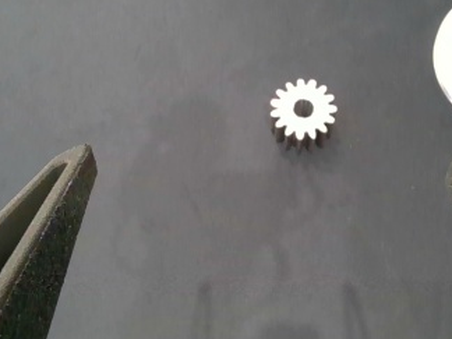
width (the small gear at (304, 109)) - 47 mm
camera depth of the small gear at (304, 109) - 367 mm
